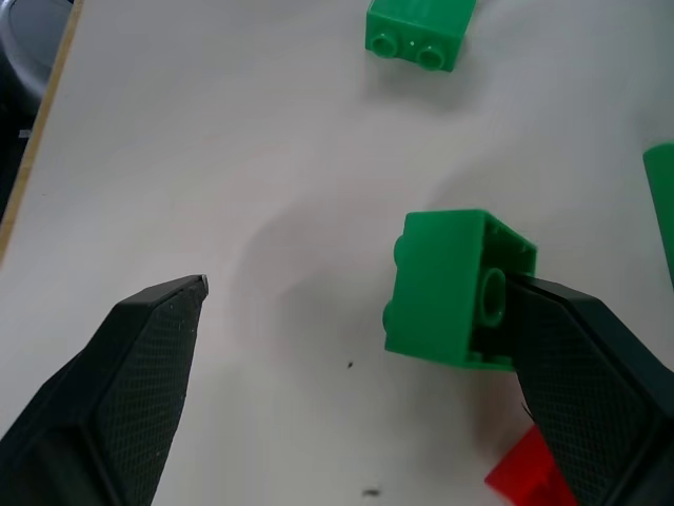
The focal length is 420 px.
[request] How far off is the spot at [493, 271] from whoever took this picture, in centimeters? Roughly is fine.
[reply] 9
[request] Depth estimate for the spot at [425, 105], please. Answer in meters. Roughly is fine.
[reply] 0.14
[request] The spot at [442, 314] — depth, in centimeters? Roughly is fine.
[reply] 8
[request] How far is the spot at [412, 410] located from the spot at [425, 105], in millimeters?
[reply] 98
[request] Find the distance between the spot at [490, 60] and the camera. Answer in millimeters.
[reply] 144
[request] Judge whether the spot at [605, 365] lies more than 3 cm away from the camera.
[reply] Yes.
